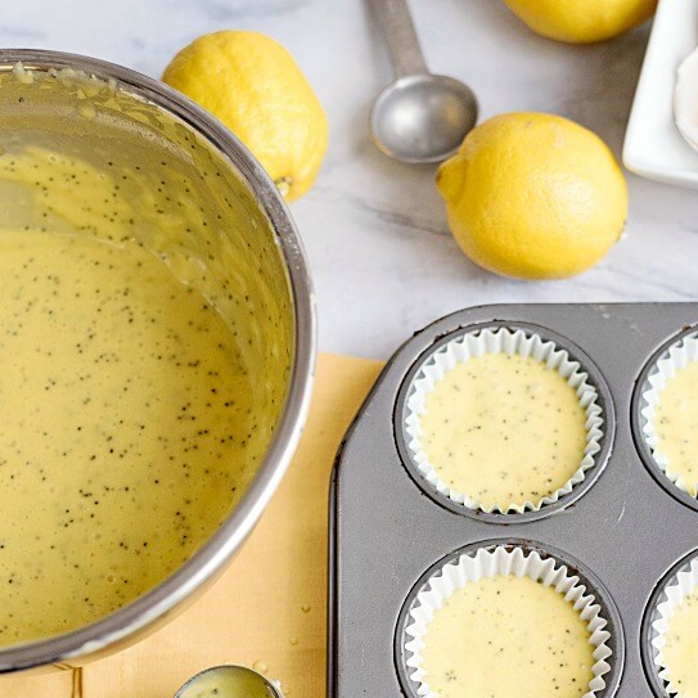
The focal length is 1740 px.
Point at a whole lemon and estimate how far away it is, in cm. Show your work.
Position in the image: (534, 196)
Edge pixels: (437, 178), (626, 214)
Size in pixels = sqrt((626 - 437)^2 + (214 - 178)^2) = 192 px
True size ≈ 6.6 cm
Distance = focal length * true size / size in pixels = 1740 * 6.6 / 192 = 59.8 cm
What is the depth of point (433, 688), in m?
0.58
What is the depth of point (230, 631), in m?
0.59
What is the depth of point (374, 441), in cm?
58.9
